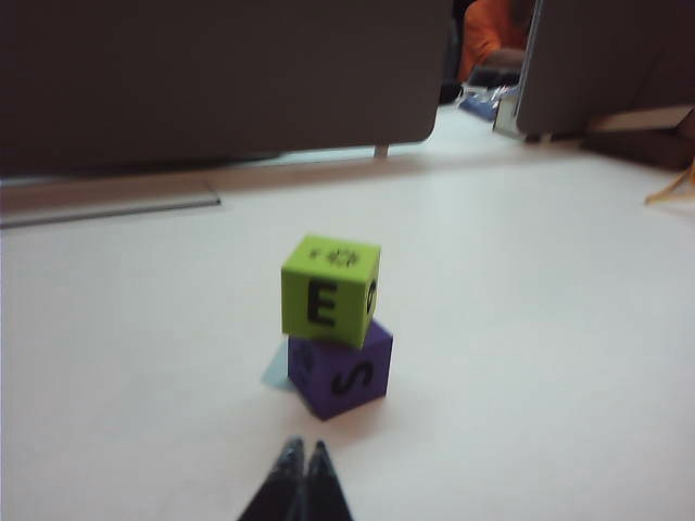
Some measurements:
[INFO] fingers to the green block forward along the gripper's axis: 176 millimeters.
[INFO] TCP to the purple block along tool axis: 164 millimeters.
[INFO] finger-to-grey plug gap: No grey plug in this image.
